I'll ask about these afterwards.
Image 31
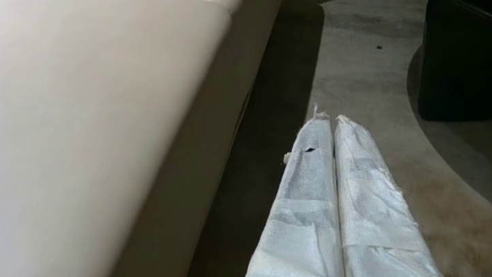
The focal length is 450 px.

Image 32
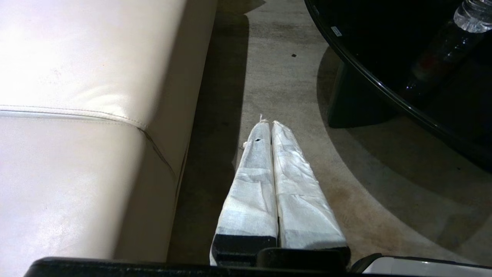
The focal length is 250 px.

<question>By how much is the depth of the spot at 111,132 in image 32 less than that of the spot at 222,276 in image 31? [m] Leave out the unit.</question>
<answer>0.495</answer>
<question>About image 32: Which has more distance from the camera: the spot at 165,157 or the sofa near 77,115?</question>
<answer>spot at 165,157</answer>
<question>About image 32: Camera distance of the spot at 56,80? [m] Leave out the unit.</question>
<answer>0.369</answer>
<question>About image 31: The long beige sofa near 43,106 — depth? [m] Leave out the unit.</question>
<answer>0.494</answer>
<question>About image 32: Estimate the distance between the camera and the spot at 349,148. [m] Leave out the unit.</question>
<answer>0.810</answer>
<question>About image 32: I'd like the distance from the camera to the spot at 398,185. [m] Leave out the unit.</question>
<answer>0.751</answer>
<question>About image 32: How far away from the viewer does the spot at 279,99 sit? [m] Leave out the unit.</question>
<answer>0.904</answer>
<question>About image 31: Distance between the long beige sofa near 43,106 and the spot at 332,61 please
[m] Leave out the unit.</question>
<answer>0.998</answer>
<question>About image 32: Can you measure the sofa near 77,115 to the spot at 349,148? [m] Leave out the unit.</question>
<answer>0.745</answer>
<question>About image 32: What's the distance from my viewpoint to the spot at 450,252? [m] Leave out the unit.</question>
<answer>0.663</answer>
